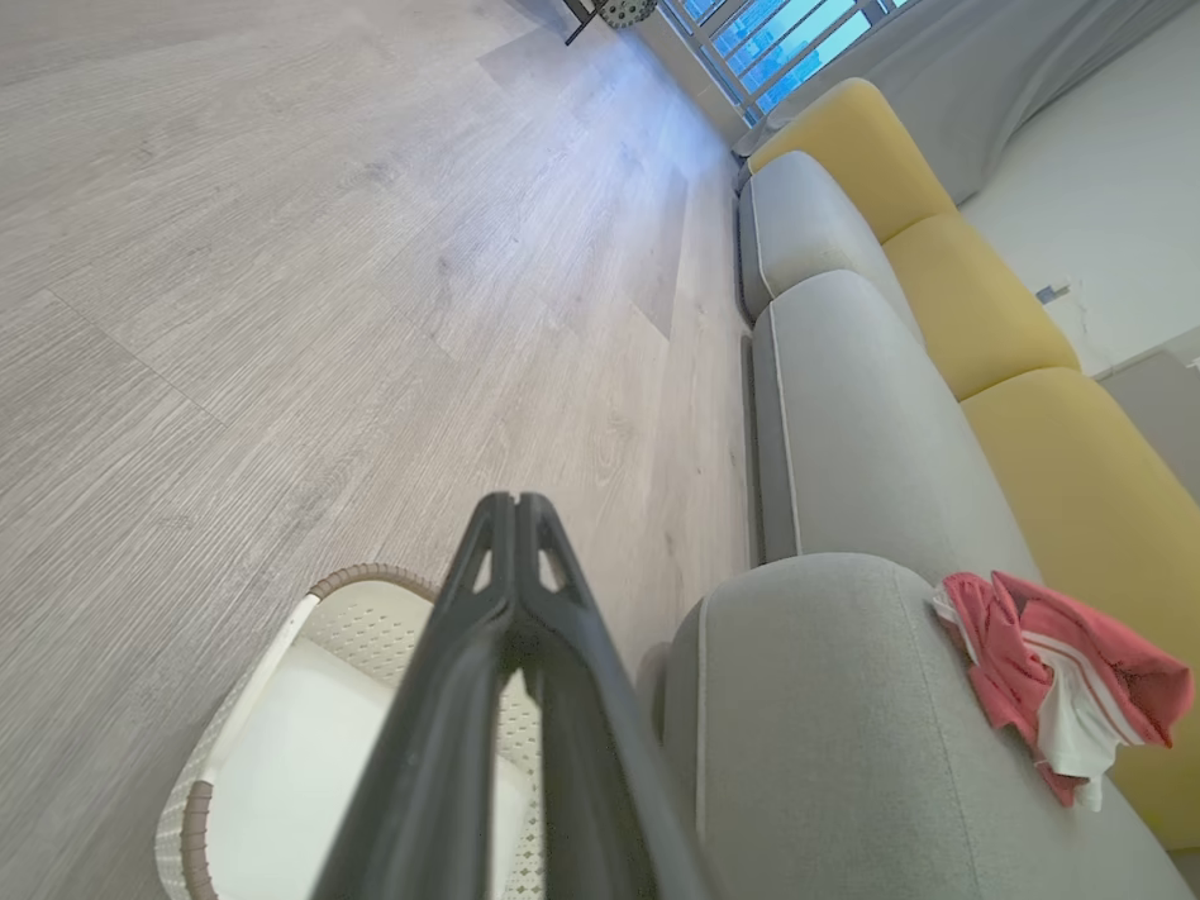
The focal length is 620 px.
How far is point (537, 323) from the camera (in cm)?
104.7
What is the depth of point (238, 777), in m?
0.395
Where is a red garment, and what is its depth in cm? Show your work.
Pixel: (1027, 631)
Edge pixels: (991, 722), (1107, 617)
Size in pixels = sqrt((1107 - 991)**2 + (722 - 617)**2) = 156 px
Physical size ~ 13.9 cm
Depth = focal length * physical size / size in pixels = 620 * 13.9 / 156 = 55.2 cm
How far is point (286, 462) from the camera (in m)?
0.598
